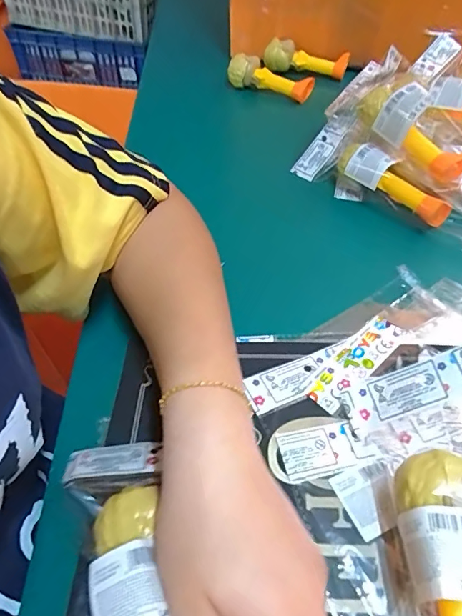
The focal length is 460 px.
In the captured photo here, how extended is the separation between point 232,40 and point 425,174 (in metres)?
0.508

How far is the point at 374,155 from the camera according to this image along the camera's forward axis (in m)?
0.473

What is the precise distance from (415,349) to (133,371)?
21.3cm

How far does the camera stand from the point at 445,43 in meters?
0.556

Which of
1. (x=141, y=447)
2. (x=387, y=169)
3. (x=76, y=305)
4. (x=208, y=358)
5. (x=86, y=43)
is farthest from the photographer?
(x=86, y=43)

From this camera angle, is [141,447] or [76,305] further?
[76,305]

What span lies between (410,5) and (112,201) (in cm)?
60.8

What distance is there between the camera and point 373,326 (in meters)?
0.367

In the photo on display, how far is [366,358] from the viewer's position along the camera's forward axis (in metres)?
0.342

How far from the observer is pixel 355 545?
0.257m

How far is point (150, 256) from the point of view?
0.329m

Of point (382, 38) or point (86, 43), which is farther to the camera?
point (86, 43)

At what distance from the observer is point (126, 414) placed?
12.43 inches

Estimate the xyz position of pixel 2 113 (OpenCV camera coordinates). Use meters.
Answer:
(-0.117, -0.099, 0.235)

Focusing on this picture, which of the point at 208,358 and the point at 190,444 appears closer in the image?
the point at 190,444

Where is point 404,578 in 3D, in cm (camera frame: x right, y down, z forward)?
(9.3, 14.6, 24.8)

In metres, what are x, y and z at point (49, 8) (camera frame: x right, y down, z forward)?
(-0.763, -1.260, 1.942)

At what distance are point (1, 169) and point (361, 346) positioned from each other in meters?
0.266

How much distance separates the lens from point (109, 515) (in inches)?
9.04

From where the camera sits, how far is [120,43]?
1.960 metres

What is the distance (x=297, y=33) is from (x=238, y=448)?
0.769 meters

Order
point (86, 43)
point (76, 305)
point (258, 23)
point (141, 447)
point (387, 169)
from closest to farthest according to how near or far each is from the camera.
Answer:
point (141, 447) → point (76, 305) → point (387, 169) → point (258, 23) → point (86, 43)

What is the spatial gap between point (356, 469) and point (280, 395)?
68mm
